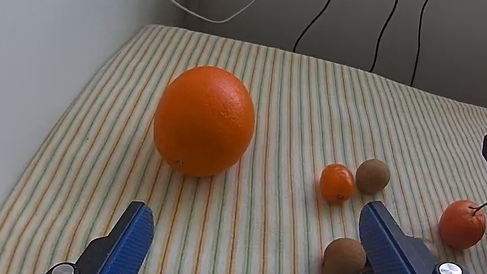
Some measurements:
**After turning the picture upside down, would the brown round fruit at <372, 174> end up nearer the bottom edge than the large orange at <205, 110>?**
no

**Reading the photo as a north-up map, which of the brown round fruit at <372, 174> or the large orange at <205, 110> would you reach first when walking in from its northern edge?**
the large orange

